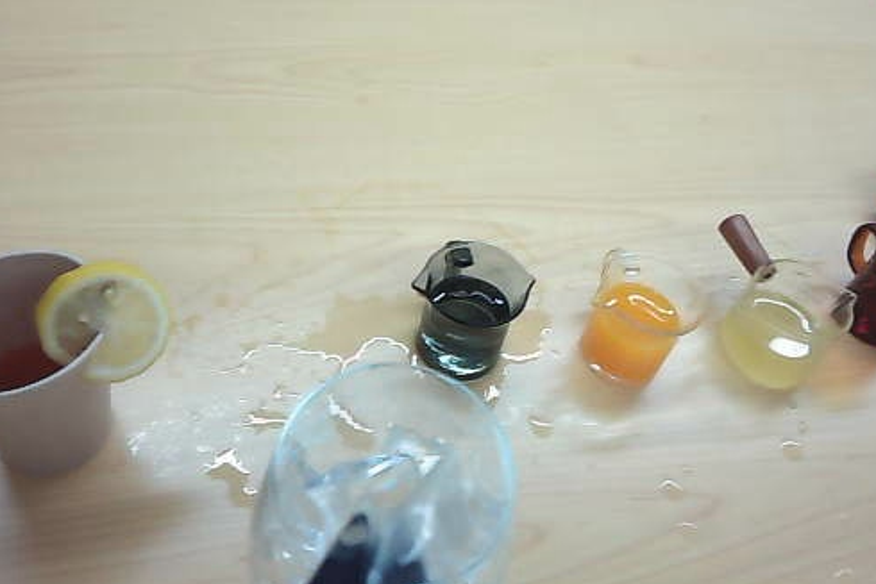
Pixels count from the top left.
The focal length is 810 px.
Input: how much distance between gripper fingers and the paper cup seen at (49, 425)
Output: 30.9 cm
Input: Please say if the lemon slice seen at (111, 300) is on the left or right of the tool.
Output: Left
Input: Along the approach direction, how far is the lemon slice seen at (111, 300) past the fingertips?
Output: 22.1 cm
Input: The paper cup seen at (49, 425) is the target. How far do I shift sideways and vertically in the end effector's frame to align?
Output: 16.7 cm to the left / 16.7 cm down
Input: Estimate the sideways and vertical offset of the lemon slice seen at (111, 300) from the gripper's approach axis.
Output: 13.9 cm to the left / 11.7 cm down
